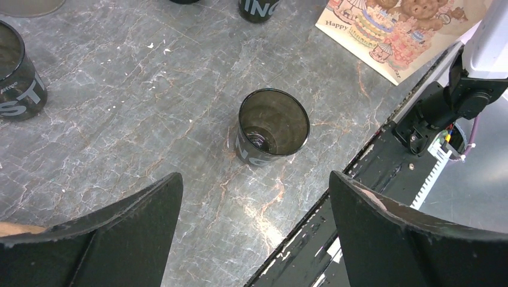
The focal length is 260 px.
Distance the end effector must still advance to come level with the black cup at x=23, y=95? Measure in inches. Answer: 5.4 in
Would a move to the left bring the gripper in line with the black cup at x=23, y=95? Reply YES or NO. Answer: YES
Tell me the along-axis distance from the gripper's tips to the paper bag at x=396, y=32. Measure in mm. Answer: 360 mm
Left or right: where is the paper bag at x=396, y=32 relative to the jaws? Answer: right
